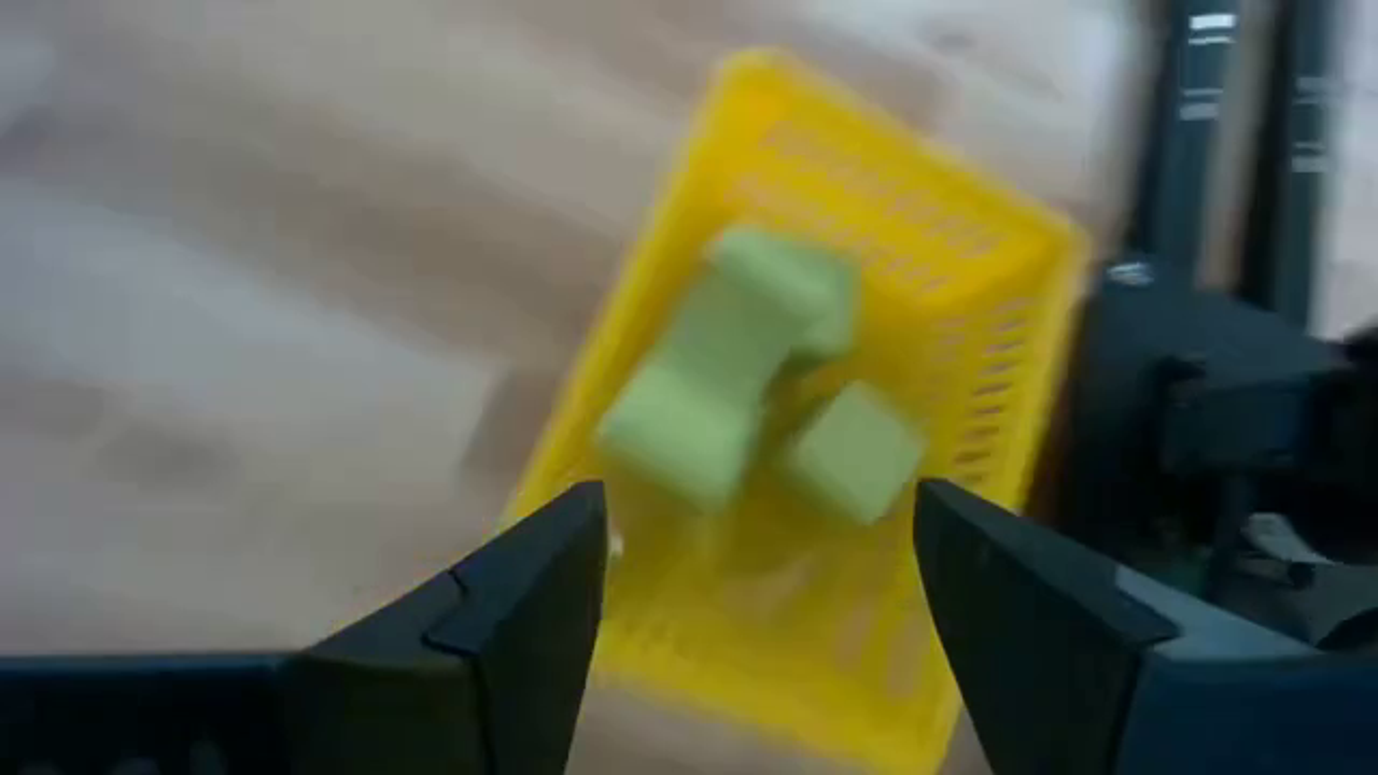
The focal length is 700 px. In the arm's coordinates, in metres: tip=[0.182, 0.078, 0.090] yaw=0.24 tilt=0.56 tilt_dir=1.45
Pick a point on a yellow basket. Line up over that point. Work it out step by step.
Yellow basket: at (972, 257)
Going straight down, the gripper lands at: (698, 504)
Gap right in the image ~ 0.090 m
Gap up in the image ~ 0.076 m
Image right, in the arm's axes = (cos(yaw), sin(yaw)) = (cos(0.24), sin(0.24)) = (0.971, 0.238)
Image up, in the arm's axes = (-sin(yaw), cos(yaw)) = (-0.238, 0.971)
Move = gap right * image right + gap up * image up = 0.090 * (0.971, 0.238) + 0.076 * (-0.238, 0.971) = (0.069, 0.095) m
New position = tip + move = (0.182, 0.078) + (0.069, 0.095) = (0.251, 0.173) m
Length of the move = sqrt(0.069**2 + 0.095**2) = 0.117 m
Lined up already (within 0.02 m)? 0.117 >= 0.02, so no
